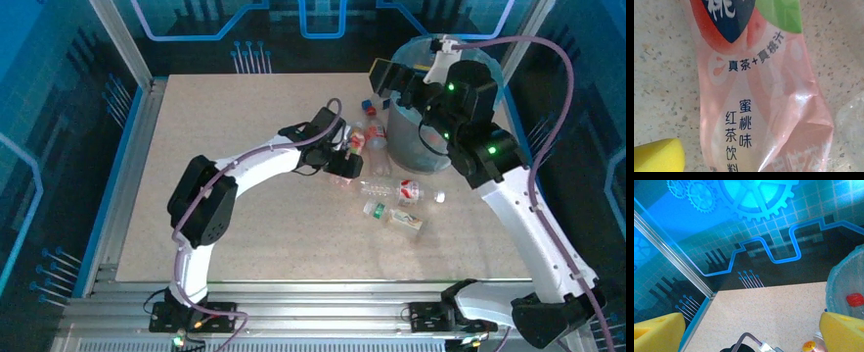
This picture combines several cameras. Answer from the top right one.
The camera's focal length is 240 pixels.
Q: Q: lateral offset of the pink peach tea bottle at (754, 91) from the end effector's fingertips. Answer in mm.
A: left 15 mm
Q: In the wrist-mounted camera's picture, how far above or below the tool's aim does the pink peach tea bottle at (754, 91) appear? Answer in mm.
A: up 15 mm
Q: How much does the wrist need to advance for the fingertips to be even with the pink peach tea bottle at (754, 91)? Answer in mm.
A: 21 mm
